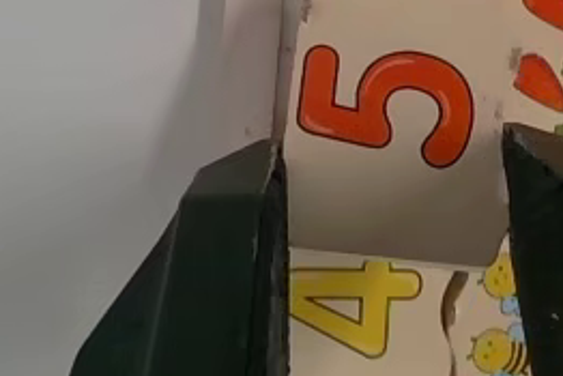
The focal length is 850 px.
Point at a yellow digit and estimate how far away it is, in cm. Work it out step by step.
Position in the image: (372, 286)
Edge pixels: (304, 268), (390, 313)
Span in the image = sqrt((390 - 304)**2 + (313 - 268)**2) = 97 px
Actual span ~ 1.4 cm
Depth = focal length * actual span / span in the image = 850 * 1.4 / 97 = 12.3 cm
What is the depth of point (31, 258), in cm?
12.3
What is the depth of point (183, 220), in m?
0.078
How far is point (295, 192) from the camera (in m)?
0.097
